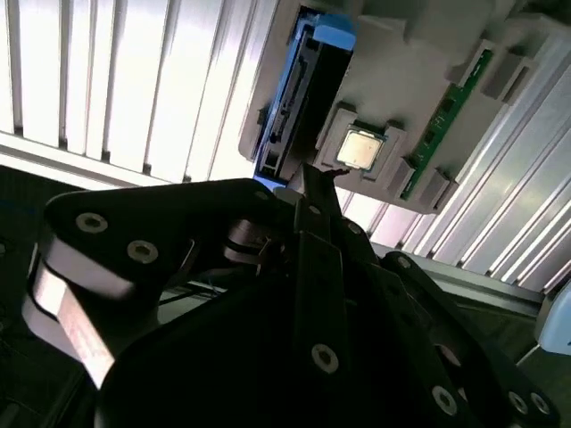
**Question:** How far is the disk at <299, 99> from where the picture was taken?
**Answer:** 15.8 centimeters.

**Question:** For this image, determine the depth of the surface at <525, 68>.
**Answer:** 26.7 centimeters.

**Question:** the square silver processor chip at <359, 148> or the surface at <83, 275> nearer to camera
**Answer:** The surface at <83, 275>.

**Question:** Quick one: depth of the surface at <522, 237>?
**Answer:** 38.1 centimeters.

**Question:** I want to know how far the green memory stick at <446, 111> is from the camera.
**Answer:** 29.1 centimeters.

**Question:** For the surface at <560, 232> and the surface at <187, 12>, how much farther from the camera is the first?
**Answer:** 10.2 centimeters.

**Question:** Tell me how far into the scene the surface at <502, 121> sits, measured from the camera.
**Answer:** 31.5 centimeters.

